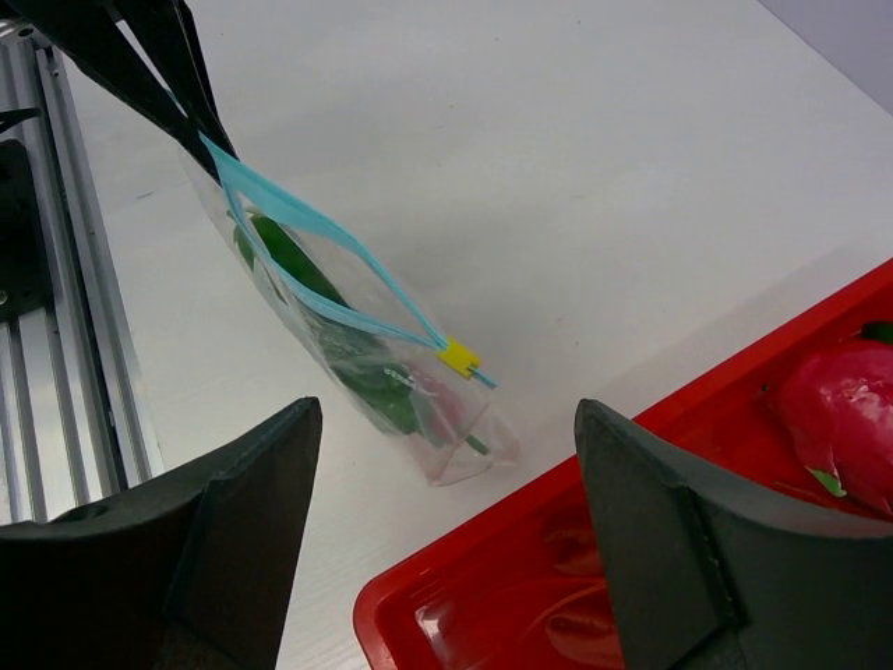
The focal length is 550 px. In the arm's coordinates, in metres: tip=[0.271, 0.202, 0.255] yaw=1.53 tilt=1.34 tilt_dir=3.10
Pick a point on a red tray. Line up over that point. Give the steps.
Red tray: pixel (472, 600)
Spot straight below the gripper: (457, 534)
Error right in the picture ≈ 0.009 m
Error up in the picture ≈ -0.041 m
Picture right, in the arm's axes = (cos(yaw), sin(yaw)) = (cos(1.53), sin(1.53)) = (0.041, 0.999)
Picture up, in the arm's axes = (-sin(yaw), cos(yaw)) = (-0.999, 0.041)
Move = error right × picture right + error up × picture up = 0.009 × (0.041, 0.999) + (-0.041) × (-0.999, 0.041) = (0.041, 0.007) m
New position = tip + move = (0.271, 0.202) + (0.041, 0.007) = (0.312, 0.209) m
Distance to move = √(0.041² + 0.007²) = 0.042 m
Lined up before the move (within 0.02 m)? 0.042 ≥ 0.02, so no
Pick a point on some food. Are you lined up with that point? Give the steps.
Food: pixel (832, 404)
Spot straight below the gripper: (457, 534)
Error right in the picture ≈ 0.221 m
Error up in the picture ≈ 0.057 m
Picture right, in the arm's axes = (cos(yaw), sin(yaw)) = (cos(1.53), sin(1.53)) = (0.041, 0.999)
Picture up, in the arm's axes = (-sin(yaw), cos(yaw)) = (-0.999, 0.041)
Move = error right × picture right + error up × picture up = 0.221 × (0.041, 0.999) + 0.057 × (-0.999, 0.041) = (-0.048, 0.223) m
New position = tip + move = (0.271, 0.202) + (-0.048, 0.223) = (0.223, 0.425) m
Distance to move = √((-0.048)² + 0.223²) = 0.228 m
Lined up (within 0.02 m)? 0.228 ≥ 0.02, so no
